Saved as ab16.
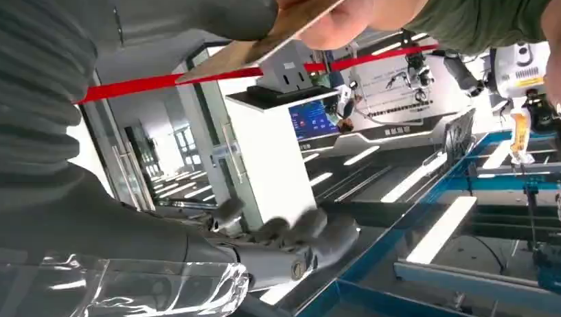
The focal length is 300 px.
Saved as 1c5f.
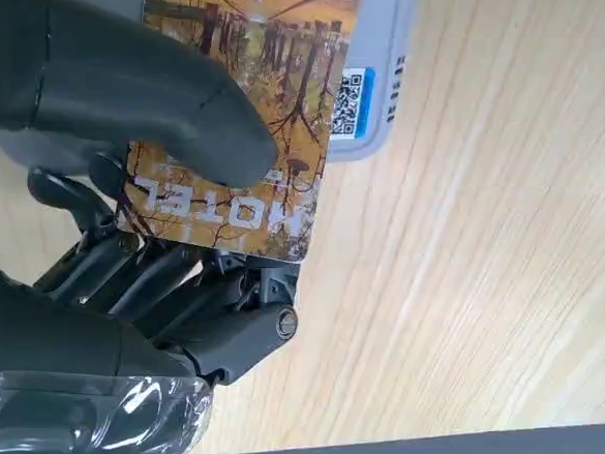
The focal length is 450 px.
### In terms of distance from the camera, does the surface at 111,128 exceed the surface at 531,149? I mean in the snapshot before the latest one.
Yes

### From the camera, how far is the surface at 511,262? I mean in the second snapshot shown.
About 19 cm

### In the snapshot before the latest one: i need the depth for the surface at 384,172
About 602 cm

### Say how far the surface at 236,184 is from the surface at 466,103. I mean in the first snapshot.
About 462 cm

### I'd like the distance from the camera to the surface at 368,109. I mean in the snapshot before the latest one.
About 694 cm

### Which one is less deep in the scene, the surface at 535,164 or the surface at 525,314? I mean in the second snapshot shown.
The surface at 535,164

